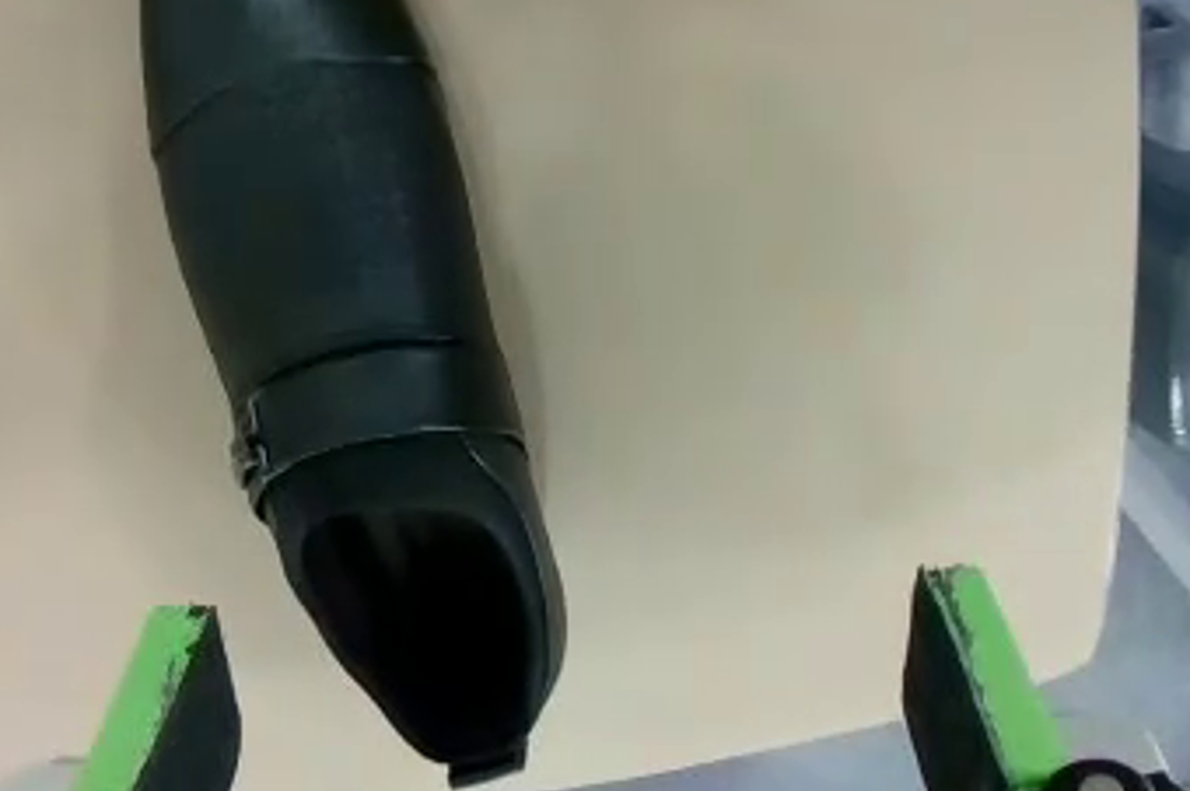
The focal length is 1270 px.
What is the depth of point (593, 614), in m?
0.44
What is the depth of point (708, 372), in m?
0.41
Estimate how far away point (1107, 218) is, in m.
0.39
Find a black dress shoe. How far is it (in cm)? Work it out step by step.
Position in the image: (302, 141)
Opposite edges: (208, 340), (476, 273)
Size in pixels = √((476 − 208)² + (340 − 273)²) = 276 px
True size ≈ 7.5 cm
Depth = focal length × true size ÷ size in pixels = 1270 × 7.5 ÷ 276 = 34.5 cm
